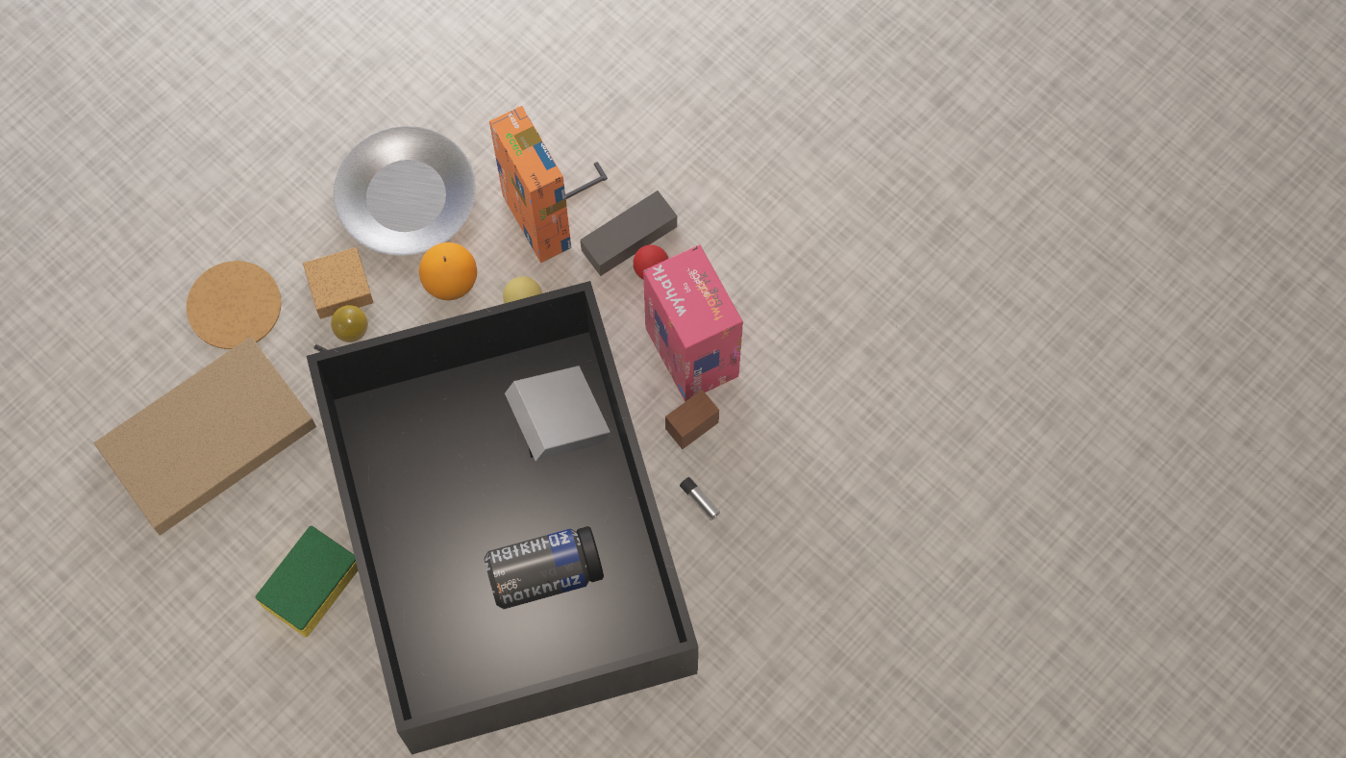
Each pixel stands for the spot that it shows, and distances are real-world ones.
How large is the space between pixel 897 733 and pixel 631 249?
592mm

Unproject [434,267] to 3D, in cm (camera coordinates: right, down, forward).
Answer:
(-25.5, -11.8, 226.8)

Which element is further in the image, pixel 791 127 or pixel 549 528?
pixel 791 127

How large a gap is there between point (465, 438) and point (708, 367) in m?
0.271

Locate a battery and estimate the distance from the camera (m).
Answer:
(700, 498), 2.223 m

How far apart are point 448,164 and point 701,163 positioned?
0.922ft

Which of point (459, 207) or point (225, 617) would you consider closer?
point (225, 617)

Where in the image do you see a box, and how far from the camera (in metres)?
[692, 322], 2.133 metres

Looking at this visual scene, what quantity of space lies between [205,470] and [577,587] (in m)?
0.411

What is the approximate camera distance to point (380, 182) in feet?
7.743

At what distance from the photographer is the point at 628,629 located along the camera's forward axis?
2.186m

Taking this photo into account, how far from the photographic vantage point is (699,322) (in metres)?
2.133

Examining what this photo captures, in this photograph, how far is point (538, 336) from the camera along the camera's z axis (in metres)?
2.270

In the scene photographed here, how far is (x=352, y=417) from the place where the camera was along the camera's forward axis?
7.434ft

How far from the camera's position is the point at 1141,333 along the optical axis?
7.548 feet

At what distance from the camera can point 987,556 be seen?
2215mm

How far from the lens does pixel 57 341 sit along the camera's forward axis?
2300mm

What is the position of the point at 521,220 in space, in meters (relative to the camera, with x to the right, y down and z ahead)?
(-0.165, -0.172, 2.312)
